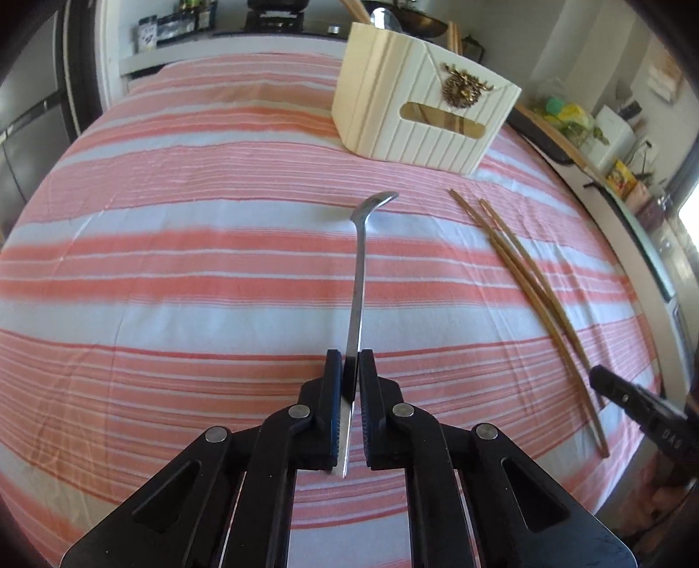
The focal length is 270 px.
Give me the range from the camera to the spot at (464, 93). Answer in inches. The spot at (464, 93) sits about 6.7 inches away.
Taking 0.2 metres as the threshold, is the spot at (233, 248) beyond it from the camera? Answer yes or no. no
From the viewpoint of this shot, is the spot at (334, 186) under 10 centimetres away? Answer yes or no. no
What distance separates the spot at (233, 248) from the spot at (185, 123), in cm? 20.0 centimetres or so.
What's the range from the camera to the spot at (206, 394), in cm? The spot at (206, 394) sits about 10.4 centimetres away.
